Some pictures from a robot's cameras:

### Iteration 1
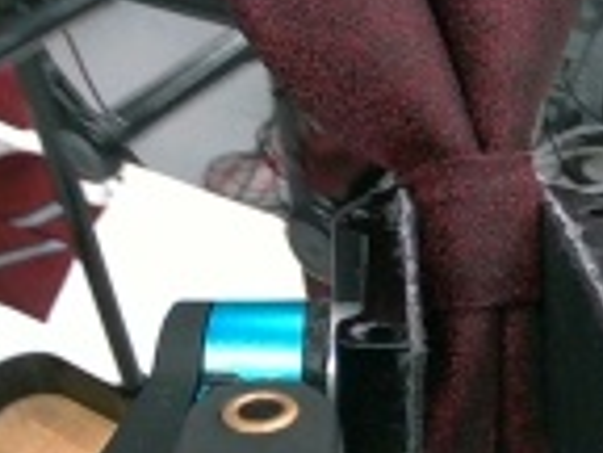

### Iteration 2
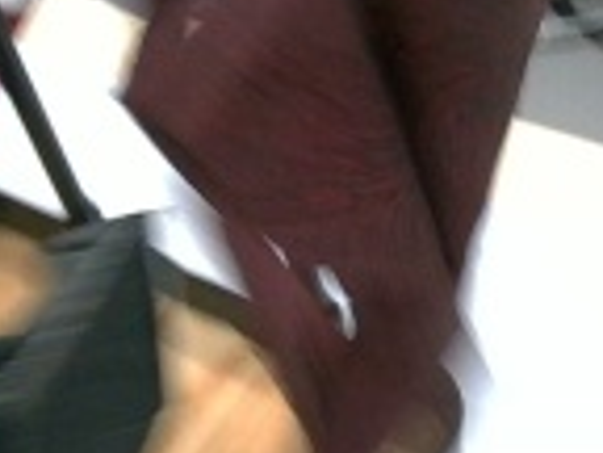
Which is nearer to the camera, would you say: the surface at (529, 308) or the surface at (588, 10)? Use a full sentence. Checking the surface at (529, 308) against the surface at (588, 10), the one with less depth is the surface at (529, 308).
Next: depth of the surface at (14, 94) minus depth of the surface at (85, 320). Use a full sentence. From the camera, the surface at (14, 94) is more distant than the surface at (85, 320) by 18.5 centimeters.
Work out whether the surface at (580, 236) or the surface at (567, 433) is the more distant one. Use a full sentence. Of the surface at (580, 236) and the surface at (567, 433), the camera is farther from the surface at (580, 236).
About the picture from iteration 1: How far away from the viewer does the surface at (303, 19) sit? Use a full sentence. The estimated depth of the surface at (303, 19) from the camera is 9.6 centimeters.
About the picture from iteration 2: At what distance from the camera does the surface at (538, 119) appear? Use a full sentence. The range from the camera to the surface at (538, 119) is 135.9 centimeters.
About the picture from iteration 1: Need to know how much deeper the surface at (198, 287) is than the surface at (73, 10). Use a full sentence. The camera's distance to the surface at (198, 287) is greater than its distance to the surface at (73, 10) by 21.6 centimeters.
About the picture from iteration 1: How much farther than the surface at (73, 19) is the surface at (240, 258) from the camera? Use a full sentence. Seen from the camera, the surface at (240, 258) lies further off than the surface at (73, 19) by about 23.4 centimeters.
